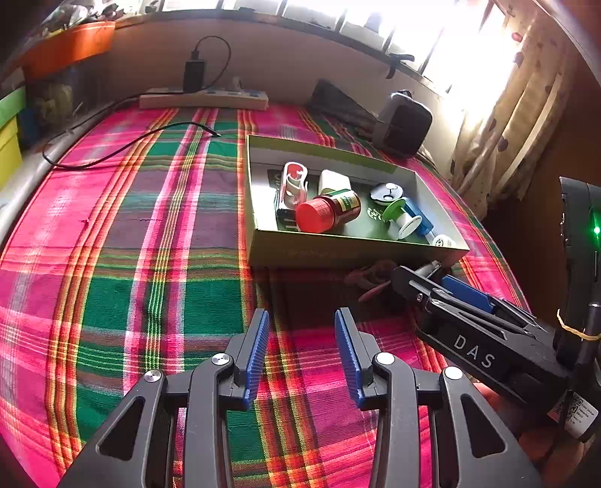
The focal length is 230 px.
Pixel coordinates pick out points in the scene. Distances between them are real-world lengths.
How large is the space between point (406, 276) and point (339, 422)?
10.6 cm

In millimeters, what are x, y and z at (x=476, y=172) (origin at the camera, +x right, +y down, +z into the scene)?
(508, -239, 492)

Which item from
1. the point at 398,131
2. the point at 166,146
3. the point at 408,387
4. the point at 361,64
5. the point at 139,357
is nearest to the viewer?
the point at 408,387

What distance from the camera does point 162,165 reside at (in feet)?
0.667

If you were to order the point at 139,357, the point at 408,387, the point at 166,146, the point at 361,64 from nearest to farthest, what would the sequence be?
the point at 408,387, the point at 139,357, the point at 166,146, the point at 361,64

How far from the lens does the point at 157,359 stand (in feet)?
0.339

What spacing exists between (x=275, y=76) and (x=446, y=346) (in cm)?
57.4

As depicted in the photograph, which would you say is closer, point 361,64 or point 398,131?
point 398,131

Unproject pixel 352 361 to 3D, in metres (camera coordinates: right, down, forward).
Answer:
(0.020, 0.040, 0.079)

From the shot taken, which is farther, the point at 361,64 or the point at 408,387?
the point at 361,64

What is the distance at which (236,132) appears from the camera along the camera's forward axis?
286mm

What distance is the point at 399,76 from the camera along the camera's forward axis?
443mm

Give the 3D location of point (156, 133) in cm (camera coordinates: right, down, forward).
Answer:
(-19.7, -16.7, 24.2)

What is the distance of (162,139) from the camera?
0.236 meters

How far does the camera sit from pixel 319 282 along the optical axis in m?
0.171

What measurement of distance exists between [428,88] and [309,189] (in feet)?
2.006

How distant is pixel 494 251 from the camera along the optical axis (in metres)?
0.330

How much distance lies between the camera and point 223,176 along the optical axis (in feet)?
0.709

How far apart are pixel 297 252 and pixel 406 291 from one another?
0.260 ft

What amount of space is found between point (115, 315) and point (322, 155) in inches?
10.05

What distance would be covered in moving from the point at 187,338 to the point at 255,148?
20.0 centimetres

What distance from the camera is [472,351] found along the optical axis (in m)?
0.072

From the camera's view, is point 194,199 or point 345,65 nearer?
point 194,199
